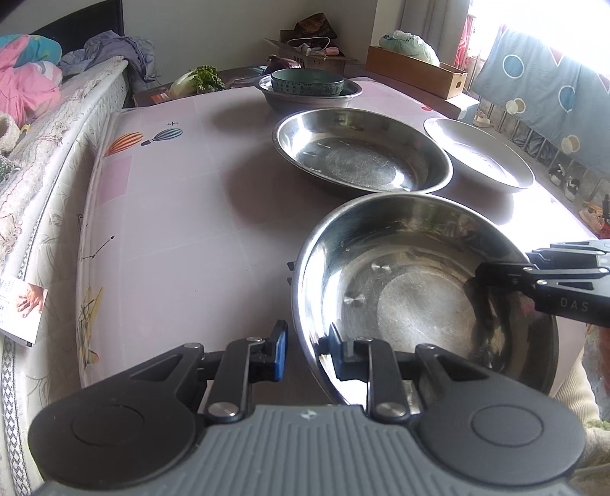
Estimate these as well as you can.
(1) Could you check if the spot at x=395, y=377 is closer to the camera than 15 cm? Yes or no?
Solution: yes
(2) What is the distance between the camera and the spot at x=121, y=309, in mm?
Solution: 173 mm
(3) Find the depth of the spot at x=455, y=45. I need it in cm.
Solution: 104.6 cm
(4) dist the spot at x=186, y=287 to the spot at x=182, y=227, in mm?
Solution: 64 mm
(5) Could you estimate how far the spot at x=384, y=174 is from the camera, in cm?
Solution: 29.9 cm
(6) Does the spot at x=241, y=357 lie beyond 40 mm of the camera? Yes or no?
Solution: yes
